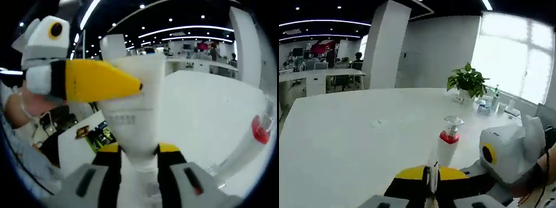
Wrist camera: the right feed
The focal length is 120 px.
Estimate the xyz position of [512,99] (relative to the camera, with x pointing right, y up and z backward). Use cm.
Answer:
(167.0, 10.7, -170.4)

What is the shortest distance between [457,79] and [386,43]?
1.978m

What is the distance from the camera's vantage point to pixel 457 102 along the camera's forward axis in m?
1.064

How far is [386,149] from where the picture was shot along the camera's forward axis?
35.9 centimetres

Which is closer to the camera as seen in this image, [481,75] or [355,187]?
[355,187]

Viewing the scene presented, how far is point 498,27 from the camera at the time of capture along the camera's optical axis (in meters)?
1.638

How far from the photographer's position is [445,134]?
0.842ft

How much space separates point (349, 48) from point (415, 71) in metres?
3.872

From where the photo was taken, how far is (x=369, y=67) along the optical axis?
249.0 centimetres

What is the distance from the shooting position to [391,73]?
274.5cm

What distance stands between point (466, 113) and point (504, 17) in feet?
7.445

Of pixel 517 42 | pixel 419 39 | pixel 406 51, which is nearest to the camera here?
pixel 517 42

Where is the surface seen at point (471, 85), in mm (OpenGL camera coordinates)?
(463, 162, -979)

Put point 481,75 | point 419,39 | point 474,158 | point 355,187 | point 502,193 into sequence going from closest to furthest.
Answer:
1. point 502,193
2. point 355,187
3. point 474,158
4. point 481,75
5. point 419,39

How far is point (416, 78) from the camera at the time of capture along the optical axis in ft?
10.204

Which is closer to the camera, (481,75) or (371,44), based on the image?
(481,75)

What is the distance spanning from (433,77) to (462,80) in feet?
5.803

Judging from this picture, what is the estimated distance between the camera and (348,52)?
466.5cm

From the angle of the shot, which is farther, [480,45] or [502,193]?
[480,45]

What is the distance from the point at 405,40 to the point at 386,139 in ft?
11.555

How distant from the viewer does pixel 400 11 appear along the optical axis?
2.185 m

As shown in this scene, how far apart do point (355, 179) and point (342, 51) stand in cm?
596.7

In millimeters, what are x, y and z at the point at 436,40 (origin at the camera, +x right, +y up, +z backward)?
(407, 1489, -2597)
